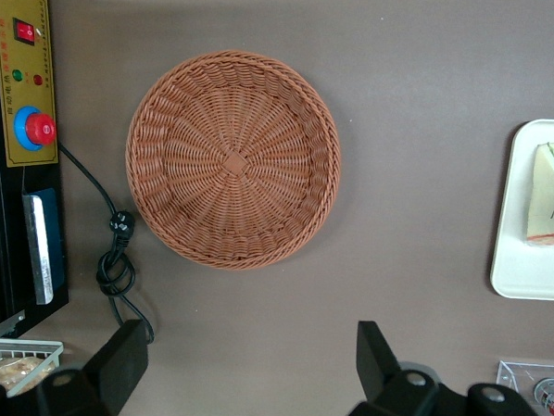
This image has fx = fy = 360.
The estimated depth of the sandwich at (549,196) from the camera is 0.496 m.
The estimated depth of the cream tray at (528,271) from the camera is 0.536 m.
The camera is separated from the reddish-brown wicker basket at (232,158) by 0.526 m.
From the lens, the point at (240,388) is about 0.611 m away.
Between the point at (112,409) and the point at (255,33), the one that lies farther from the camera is the point at (255,33).
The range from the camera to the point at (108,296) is 0.575 m.
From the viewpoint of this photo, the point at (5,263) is 0.454 m away.
